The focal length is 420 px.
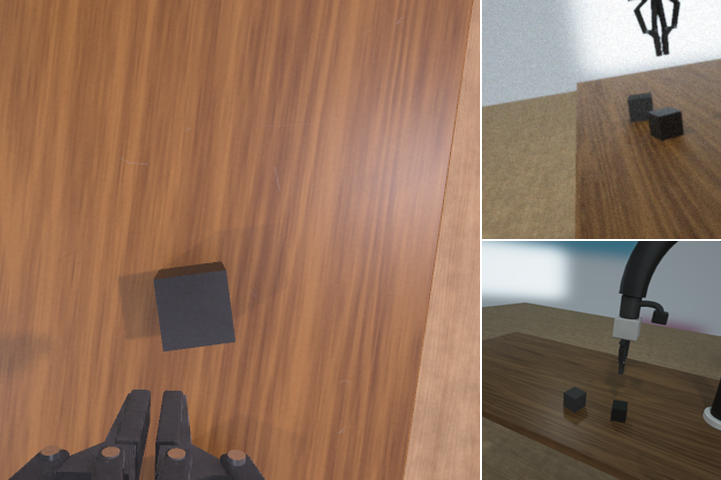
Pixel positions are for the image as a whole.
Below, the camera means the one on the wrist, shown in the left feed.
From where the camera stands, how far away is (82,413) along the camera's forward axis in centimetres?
27.4

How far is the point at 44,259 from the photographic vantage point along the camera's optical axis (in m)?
0.27

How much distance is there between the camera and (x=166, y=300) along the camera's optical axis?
0.768 feet

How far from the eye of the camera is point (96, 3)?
25.7cm

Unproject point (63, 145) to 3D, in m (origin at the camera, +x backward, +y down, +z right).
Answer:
(-0.261, -0.061, -0.115)

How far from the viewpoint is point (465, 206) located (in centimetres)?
95.8

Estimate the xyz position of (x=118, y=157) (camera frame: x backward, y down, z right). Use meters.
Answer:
(-0.266, -0.054, -0.079)

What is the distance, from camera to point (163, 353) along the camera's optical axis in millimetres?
278

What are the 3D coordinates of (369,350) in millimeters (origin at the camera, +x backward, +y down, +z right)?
(-293, 74, 85)

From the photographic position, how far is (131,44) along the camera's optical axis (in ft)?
0.86

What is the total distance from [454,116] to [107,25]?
233 mm

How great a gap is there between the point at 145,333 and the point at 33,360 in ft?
0.25

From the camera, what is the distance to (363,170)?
0.931ft

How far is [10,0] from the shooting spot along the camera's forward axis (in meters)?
0.25

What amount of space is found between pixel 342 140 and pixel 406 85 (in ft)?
0.18
